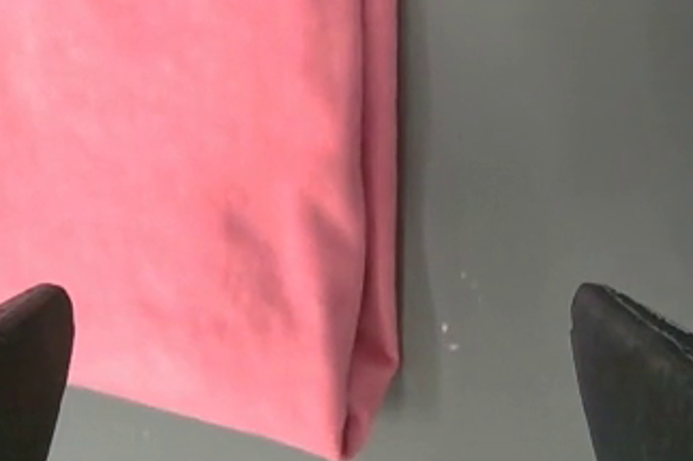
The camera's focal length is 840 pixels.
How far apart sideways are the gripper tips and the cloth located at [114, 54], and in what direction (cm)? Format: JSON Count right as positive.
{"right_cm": -5.9}

